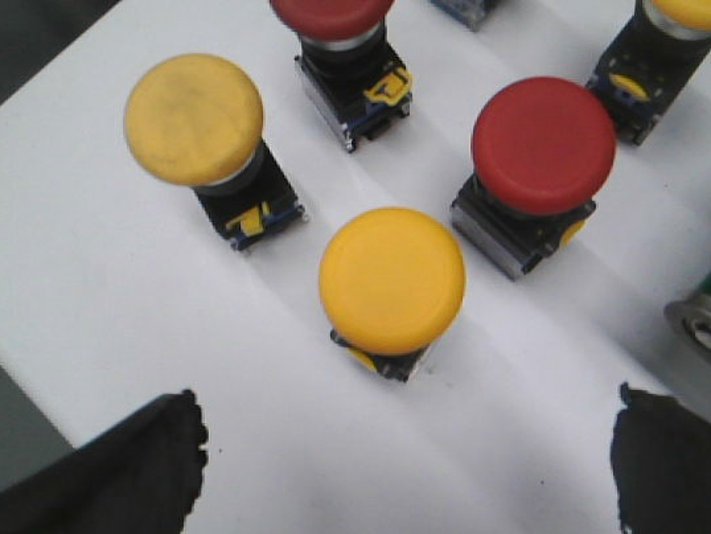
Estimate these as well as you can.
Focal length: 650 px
The scene depth at the yellow button at (393,274) is 0.165 m.
The width across the yellow button at (393,274) works out to 0.037 m.
